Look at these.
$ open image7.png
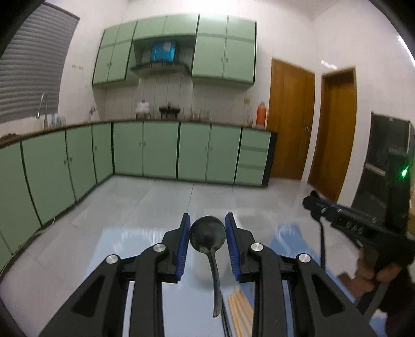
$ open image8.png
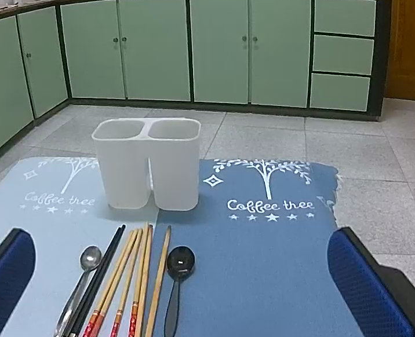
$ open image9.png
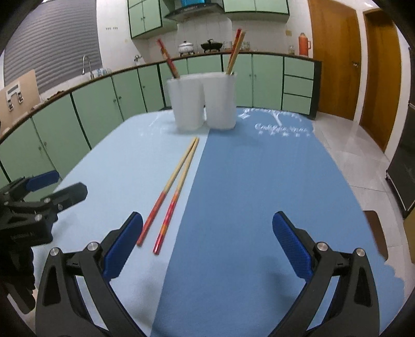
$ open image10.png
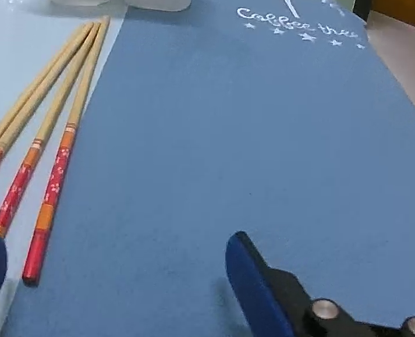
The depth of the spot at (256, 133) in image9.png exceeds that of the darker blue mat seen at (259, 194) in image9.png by 0.13 m.
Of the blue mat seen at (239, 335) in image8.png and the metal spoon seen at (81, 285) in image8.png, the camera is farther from the metal spoon.
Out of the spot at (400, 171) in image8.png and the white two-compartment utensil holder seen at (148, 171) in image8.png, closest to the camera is the white two-compartment utensil holder seen at (148, 171) in image8.png.
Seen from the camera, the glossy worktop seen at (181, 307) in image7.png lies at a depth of 0.21 m.
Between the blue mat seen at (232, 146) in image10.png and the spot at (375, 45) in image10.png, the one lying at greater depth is the spot at (375, 45) in image10.png.
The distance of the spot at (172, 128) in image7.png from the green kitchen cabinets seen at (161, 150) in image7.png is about 0.31 m.
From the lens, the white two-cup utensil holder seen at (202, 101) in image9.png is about 0.32 m away.
